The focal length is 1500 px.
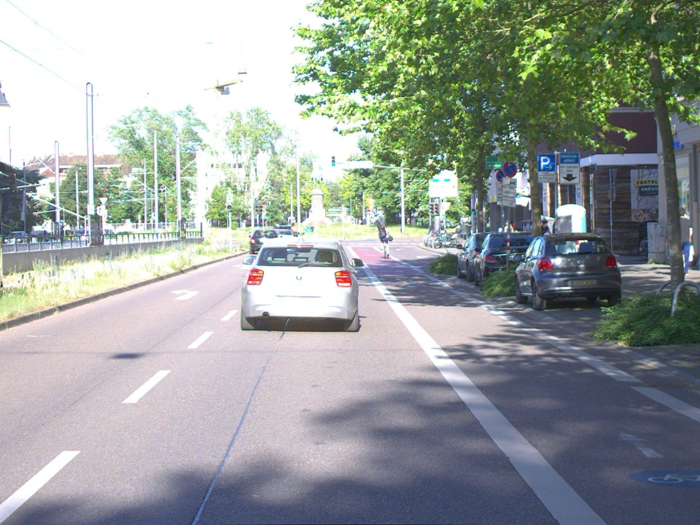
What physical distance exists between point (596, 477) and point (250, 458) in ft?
7.85

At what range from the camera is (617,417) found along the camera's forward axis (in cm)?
1327

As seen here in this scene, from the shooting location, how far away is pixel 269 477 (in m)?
9.64

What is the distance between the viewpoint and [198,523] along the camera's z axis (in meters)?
8.13

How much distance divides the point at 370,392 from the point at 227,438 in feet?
11.7

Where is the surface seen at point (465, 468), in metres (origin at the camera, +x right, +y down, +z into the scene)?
(0.78, 1.38, 10.13)

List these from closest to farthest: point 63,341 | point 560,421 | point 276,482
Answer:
1. point 276,482
2. point 560,421
3. point 63,341

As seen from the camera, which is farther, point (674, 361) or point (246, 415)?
point (674, 361)

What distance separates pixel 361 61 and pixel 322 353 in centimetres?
1966

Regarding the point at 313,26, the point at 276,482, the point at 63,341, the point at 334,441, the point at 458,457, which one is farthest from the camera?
the point at 313,26

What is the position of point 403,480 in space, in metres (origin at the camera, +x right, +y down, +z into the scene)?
(0.34, 1.39, 9.63)

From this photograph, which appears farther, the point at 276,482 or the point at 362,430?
the point at 362,430

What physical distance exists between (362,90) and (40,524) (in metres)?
27.7

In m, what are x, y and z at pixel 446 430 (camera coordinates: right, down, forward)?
(0.78, 1.36, 12.18)

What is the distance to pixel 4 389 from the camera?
1483 centimetres

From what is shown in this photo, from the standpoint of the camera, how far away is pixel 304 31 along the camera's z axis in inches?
1337

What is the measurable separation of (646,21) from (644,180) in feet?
146

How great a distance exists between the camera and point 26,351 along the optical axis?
747 inches

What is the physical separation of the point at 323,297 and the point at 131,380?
19.8ft

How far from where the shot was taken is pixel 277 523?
324 inches

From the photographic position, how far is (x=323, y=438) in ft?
38.3

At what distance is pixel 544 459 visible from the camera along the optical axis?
10.6 meters

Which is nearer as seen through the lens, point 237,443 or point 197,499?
point 197,499
